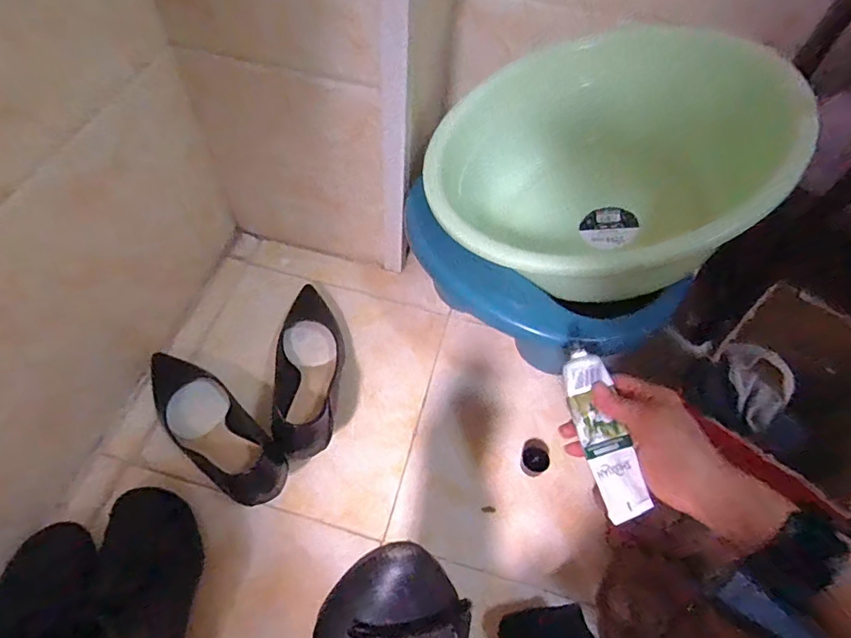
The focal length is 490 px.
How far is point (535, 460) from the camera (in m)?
0.559
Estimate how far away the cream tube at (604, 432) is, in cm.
40.5
